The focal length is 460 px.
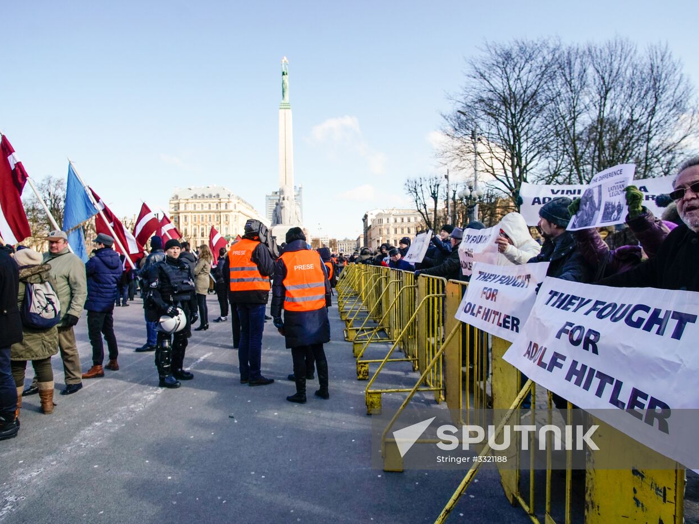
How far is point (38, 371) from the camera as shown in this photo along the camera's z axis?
474 cm

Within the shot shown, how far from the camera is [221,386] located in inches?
230

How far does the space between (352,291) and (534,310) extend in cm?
1514

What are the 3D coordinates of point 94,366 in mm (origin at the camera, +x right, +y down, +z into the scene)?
(-3533, 1445, 6325)

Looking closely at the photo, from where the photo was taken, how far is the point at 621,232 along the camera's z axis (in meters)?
19.4

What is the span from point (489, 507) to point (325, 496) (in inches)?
42.1

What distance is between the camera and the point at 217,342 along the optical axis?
29.0 ft

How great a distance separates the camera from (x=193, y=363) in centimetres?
704

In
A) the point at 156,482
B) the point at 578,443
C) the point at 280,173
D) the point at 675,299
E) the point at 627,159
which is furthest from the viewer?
the point at 280,173

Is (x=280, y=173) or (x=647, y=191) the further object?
(x=280, y=173)

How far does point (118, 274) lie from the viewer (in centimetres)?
661

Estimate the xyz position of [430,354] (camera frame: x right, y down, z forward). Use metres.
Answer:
(1.00, 1.15, 5.71)

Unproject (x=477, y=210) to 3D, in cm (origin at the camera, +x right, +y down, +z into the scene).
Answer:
(681, -275, 2465)

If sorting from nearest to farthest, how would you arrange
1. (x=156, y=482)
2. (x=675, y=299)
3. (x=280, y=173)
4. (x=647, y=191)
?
(x=675, y=299) → (x=156, y=482) → (x=647, y=191) → (x=280, y=173)

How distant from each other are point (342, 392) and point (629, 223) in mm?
3557

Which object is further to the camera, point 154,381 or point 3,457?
point 154,381

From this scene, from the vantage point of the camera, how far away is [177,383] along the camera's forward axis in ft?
18.9

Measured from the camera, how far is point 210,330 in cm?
1028

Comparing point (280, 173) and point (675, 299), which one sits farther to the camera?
point (280, 173)

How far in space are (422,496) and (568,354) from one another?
1522mm

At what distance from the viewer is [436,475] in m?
3.41

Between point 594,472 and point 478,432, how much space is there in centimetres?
179

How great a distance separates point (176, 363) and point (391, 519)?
13.4 ft
